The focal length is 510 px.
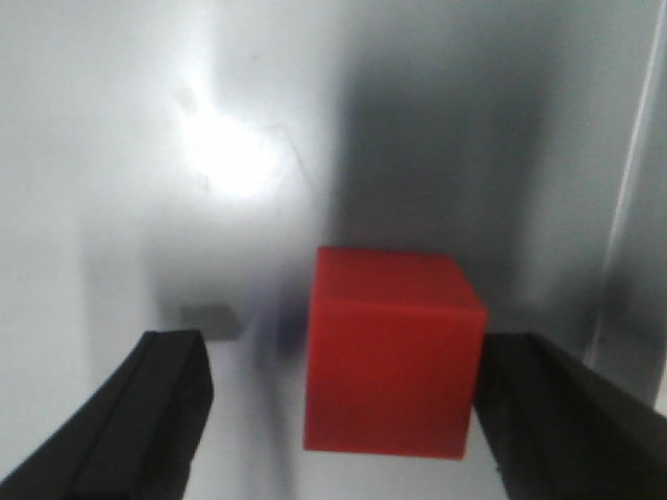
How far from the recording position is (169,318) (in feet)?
0.486

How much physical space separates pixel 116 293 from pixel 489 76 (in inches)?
4.53

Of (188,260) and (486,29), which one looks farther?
(188,260)

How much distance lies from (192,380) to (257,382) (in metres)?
0.047

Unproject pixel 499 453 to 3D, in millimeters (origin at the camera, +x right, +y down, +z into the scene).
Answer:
(33, 44, 102)

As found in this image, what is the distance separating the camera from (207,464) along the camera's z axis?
0.163 metres

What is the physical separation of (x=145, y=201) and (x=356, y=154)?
5.8 centimetres

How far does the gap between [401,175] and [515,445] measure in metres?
0.068

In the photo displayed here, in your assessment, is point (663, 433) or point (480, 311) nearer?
point (663, 433)

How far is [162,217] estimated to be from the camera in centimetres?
13.9

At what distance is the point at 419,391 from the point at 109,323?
0.304ft

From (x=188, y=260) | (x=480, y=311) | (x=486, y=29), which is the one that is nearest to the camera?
(x=480, y=311)

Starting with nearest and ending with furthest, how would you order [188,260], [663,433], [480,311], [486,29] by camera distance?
1. [663,433]
2. [480,311]
3. [486,29]
4. [188,260]

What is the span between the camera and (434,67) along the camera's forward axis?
12.6 cm

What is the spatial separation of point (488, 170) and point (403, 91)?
0.030m

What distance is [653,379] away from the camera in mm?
136

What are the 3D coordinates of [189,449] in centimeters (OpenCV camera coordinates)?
(-2.8, 4.3, 10.2)

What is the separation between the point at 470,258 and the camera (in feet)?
0.454

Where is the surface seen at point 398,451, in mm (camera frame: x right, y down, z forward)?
(14, 46, 109)

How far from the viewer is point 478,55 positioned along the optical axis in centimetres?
12.5

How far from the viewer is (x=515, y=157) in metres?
0.131

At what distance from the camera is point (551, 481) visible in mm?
77
